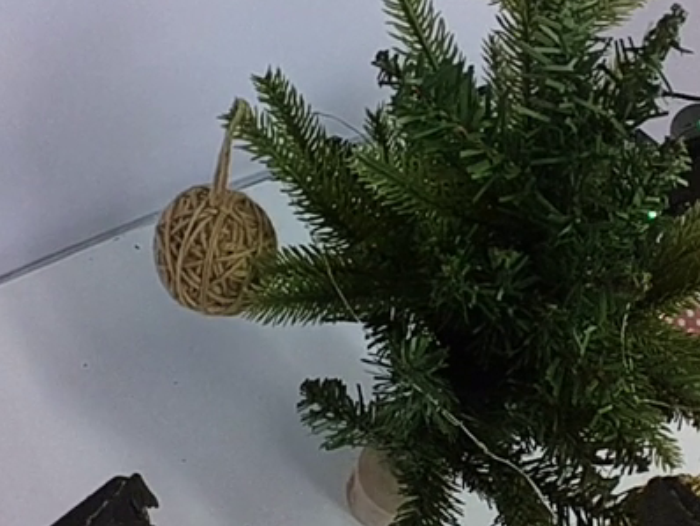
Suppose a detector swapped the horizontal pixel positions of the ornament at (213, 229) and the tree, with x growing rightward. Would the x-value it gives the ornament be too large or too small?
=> too large
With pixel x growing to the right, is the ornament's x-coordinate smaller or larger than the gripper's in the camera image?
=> smaller
